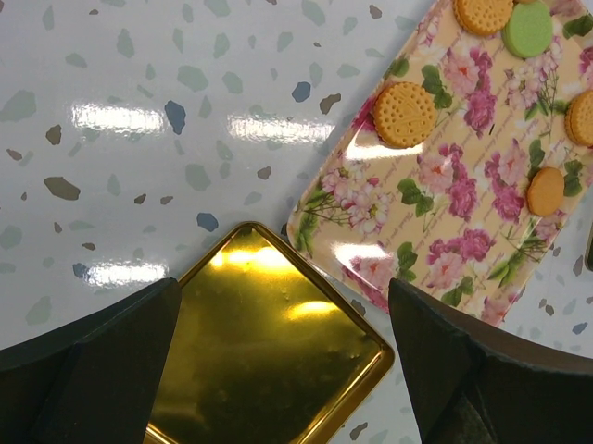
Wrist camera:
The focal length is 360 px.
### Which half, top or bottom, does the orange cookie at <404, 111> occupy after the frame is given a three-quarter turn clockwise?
Top.

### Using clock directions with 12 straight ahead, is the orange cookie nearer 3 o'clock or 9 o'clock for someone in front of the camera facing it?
9 o'clock.

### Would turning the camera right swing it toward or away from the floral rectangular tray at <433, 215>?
Toward.

